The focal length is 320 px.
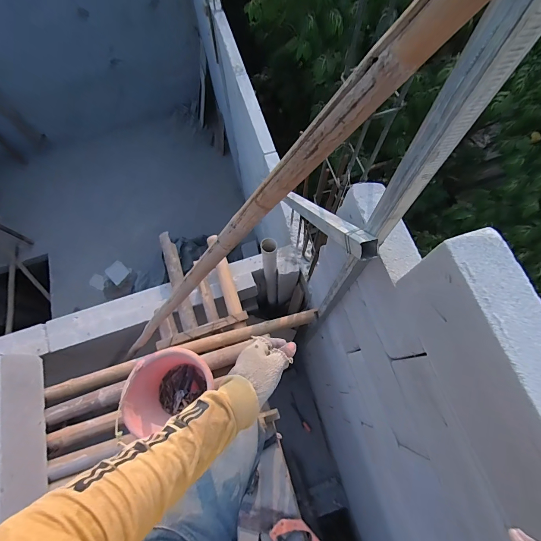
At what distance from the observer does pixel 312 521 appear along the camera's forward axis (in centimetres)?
232.8

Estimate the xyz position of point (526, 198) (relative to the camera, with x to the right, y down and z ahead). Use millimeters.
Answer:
(1823, -511, 2249)

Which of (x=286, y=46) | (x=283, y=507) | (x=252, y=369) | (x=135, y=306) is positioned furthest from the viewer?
(x=286, y=46)

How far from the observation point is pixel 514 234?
6.909 ft

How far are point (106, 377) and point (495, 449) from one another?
1236mm

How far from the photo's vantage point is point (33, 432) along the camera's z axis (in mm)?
1079

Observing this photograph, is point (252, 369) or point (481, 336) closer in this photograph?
point (481, 336)

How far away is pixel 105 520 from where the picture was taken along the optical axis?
0.298m

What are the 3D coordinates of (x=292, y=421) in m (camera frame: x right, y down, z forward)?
(0.187, 1.271, 2.654)

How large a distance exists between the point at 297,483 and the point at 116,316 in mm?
1998

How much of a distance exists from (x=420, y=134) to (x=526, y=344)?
271 millimetres

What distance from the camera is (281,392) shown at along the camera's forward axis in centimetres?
268.5

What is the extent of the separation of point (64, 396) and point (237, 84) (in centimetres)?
173.3

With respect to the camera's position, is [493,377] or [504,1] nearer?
[504,1]

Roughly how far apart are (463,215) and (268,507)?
7.773 ft

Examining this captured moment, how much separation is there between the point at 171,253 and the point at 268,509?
104.9 cm

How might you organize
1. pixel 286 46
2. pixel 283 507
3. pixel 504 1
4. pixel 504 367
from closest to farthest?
1. pixel 504 1
2. pixel 504 367
3. pixel 283 507
4. pixel 286 46

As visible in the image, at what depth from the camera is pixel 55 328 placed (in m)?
1.369

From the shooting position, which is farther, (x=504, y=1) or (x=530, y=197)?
(x=530, y=197)

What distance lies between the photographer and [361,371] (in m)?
0.996

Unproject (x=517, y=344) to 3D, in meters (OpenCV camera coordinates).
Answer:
(0.286, 0.085, 0.366)

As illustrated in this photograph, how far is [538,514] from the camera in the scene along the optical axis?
39.9 centimetres

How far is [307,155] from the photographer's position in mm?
305
